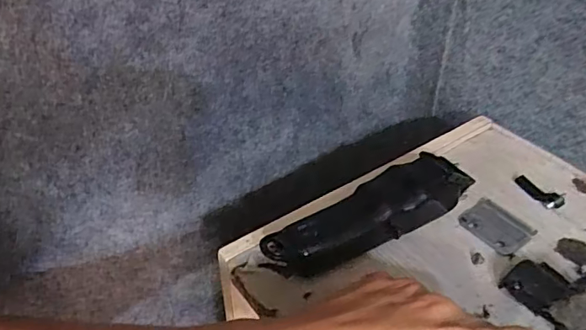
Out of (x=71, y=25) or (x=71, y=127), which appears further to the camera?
(x=71, y=127)

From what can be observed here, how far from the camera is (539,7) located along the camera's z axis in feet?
1.520

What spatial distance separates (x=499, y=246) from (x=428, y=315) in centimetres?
16.9

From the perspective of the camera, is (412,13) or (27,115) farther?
(412,13)

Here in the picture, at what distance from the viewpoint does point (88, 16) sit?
14.28 inches

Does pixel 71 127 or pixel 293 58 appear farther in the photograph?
pixel 293 58

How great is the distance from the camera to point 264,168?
0.564m

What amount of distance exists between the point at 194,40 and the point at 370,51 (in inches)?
9.03

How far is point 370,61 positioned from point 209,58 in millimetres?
217

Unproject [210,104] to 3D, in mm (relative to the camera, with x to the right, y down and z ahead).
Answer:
(-75, -55, 468)

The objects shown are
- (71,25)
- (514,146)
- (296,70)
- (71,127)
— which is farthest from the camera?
(296,70)

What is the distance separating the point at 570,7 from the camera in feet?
1.442

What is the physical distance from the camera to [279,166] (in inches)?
22.77

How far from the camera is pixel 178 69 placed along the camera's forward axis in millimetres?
431

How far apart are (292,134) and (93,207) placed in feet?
0.723

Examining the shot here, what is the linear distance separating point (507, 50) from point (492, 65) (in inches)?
0.92

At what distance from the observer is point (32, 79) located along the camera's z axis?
0.363 meters

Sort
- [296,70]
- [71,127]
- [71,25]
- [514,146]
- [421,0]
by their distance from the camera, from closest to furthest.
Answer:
[71,25] < [71,127] < [514,146] < [296,70] < [421,0]

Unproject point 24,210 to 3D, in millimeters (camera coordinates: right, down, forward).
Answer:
(-216, 37, 414)

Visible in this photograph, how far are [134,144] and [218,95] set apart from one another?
0.087m

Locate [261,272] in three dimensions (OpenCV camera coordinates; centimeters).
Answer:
(-2.3, 7.7, 37.0)

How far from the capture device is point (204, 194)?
20.54 inches

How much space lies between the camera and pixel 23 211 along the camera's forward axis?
1.355 ft
